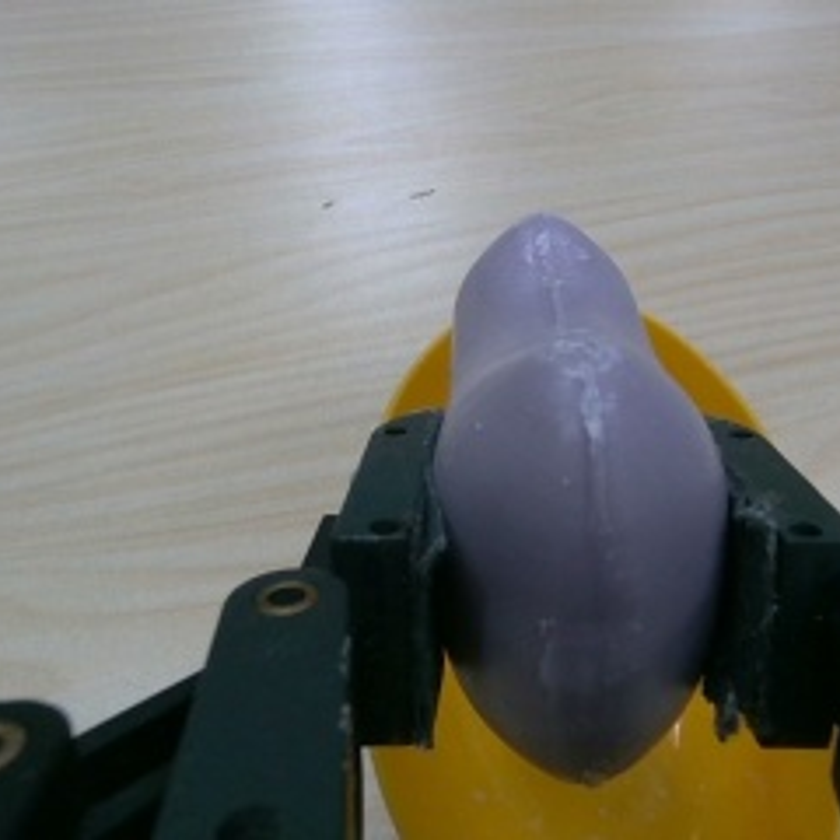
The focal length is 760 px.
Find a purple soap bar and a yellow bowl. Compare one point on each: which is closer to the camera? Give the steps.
Purple soap bar: at (579, 481), depth ~ 7.1 cm
Yellow bowl: at (708, 789), depth ~ 14.9 cm
Comparison: 7.1 < 14.9
Closer: purple soap bar
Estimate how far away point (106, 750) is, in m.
0.062
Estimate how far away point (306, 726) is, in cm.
5.5
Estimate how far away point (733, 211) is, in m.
0.270
